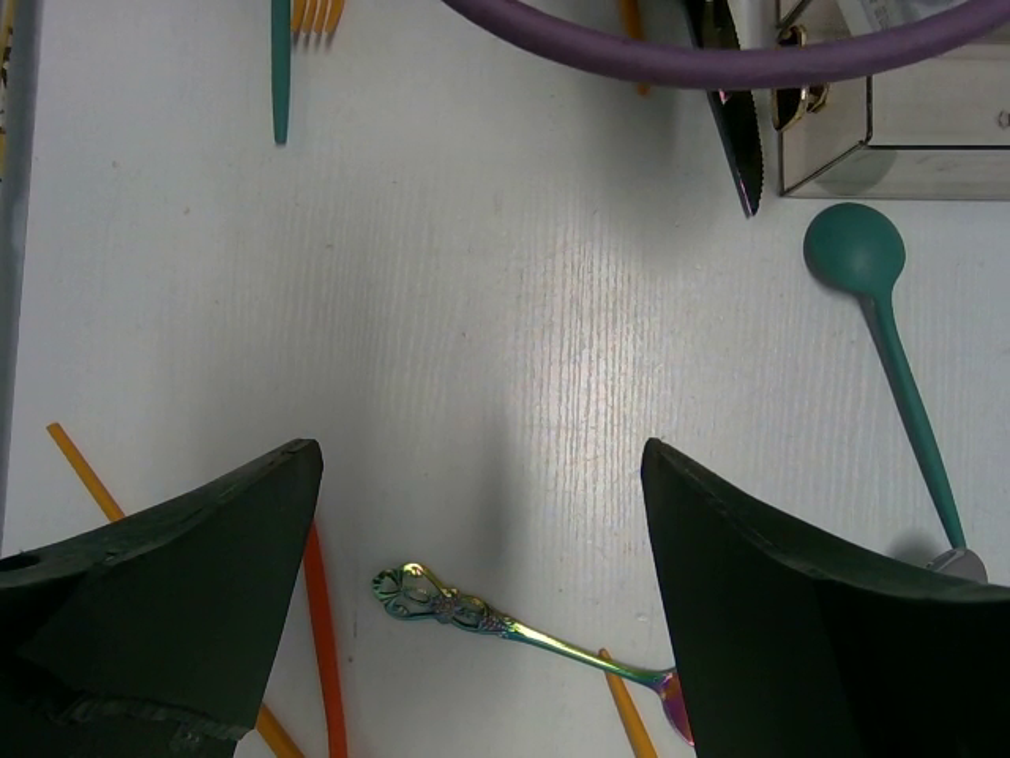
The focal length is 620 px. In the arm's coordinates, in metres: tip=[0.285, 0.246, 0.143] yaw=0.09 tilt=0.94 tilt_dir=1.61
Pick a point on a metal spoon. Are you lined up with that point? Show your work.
Metal spoon: at (521, 629)
Where the gripper would land, going straight down: (470, 438)
Gap right in the picture ≈ 0.024 m
Gap up in the picture ≈ -0.084 m
Picture right, in the arm's axes = (cos(yaw), sin(yaw)) = (cos(0.09), sin(0.09)) = (0.996, 0.090)
Picture up, in the arm's axes = (-sin(yaw), cos(yaw)) = (-0.090, 0.996)
Move = gap right × picture right + gap up × picture up = 0.024 × (0.996, 0.090) + (-0.084) × (-0.090, 0.996) = (0.031, -0.082) m
New position = tip + move = (0.285, 0.246) + (0.031, -0.082) = (0.316, 0.164) m
Distance to move = √(0.031² + (-0.082)²) = 0.088 m
Lined up (within 0.02 m)? 0.088 ≥ 0.02, so no
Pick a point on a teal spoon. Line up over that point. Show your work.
Teal spoon: at (856, 250)
Where the gripper would land, going straight down: (470, 438)
Gap right in the picture ≈ 0.173 m
Gap up in the picture ≈ 0.087 m
Picture right, in the arm's axes = (cos(yaw), sin(yaw)) = (cos(0.09), sin(0.09)) = (0.996, 0.090)
Picture up, in the arm's axes = (-sin(yaw), cos(yaw)) = (-0.090, 0.996)
Move = gap right × picture right + gap up × picture up = 0.173 × (0.996, 0.090) + 0.087 × (-0.090, 0.996) = (0.164, 0.102) m
New position = tip + move = (0.285, 0.246) + (0.164, 0.102) = (0.449, 0.348) m
Distance to move = √(0.164² + 0.102²) = 0.193 m
Lined up before the move (within 0.02 m)? 0.193 ≥ 0.02, so no
